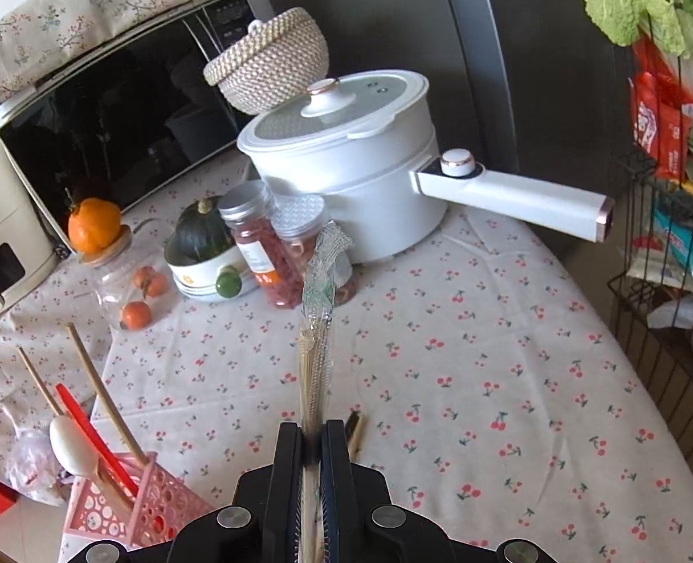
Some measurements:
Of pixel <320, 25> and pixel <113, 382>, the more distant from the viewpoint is pixel <320, 25>.
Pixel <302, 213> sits 41.8 centimetres from the camera.
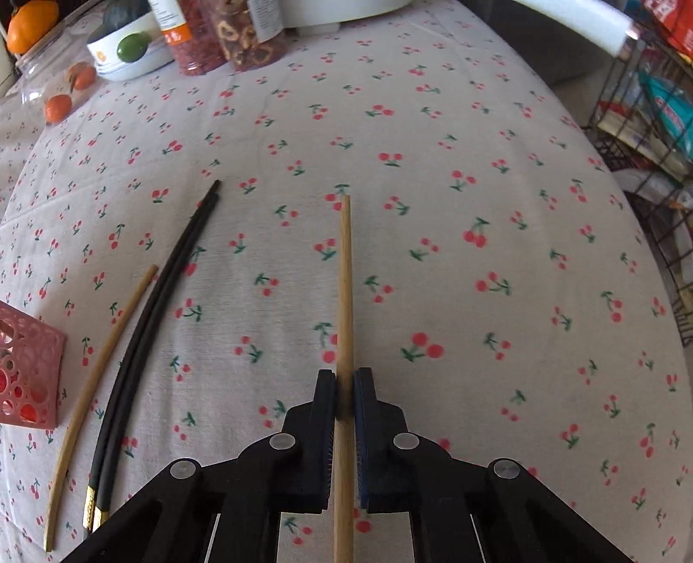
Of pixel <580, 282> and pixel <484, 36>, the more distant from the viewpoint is pixel <484, 36>.
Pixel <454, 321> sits 13.6 centimetres from the camera.
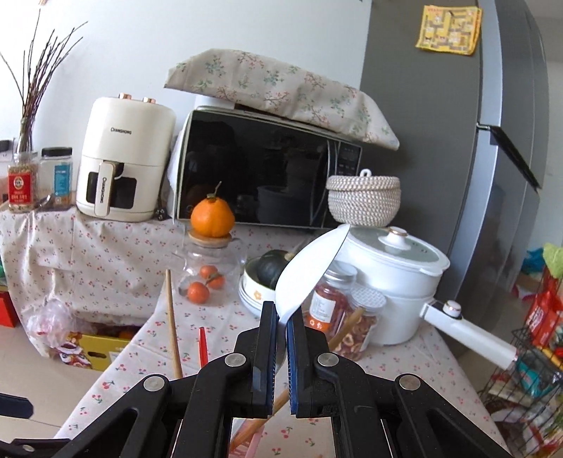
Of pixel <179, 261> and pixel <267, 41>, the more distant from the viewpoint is pixel <267, 41>.
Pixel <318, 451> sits 22.3 centimetres from the camera.
